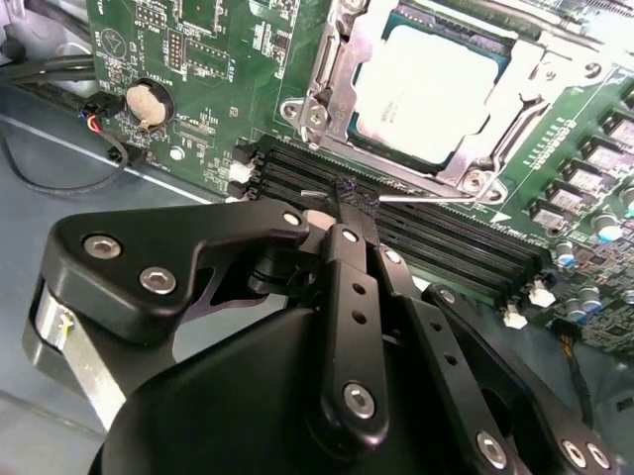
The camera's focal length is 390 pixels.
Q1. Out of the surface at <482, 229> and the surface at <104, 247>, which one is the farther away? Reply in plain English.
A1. It's the surface at <482, 229>.

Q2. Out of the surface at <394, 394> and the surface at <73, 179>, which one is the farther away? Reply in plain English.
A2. The surface at <73, 179> is further away.

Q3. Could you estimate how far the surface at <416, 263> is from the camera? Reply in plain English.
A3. Close to 20.3 centimetres.

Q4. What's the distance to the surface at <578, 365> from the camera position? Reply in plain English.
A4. That's 18.8 centimetres.

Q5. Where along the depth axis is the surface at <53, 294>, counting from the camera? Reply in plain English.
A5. I'd estimate 7.0 centimetres.

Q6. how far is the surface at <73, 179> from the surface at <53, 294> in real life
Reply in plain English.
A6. It comes to 15.2 centimetres.

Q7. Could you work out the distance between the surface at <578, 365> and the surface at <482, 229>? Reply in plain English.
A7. Straight line: 8.4 centimetres.

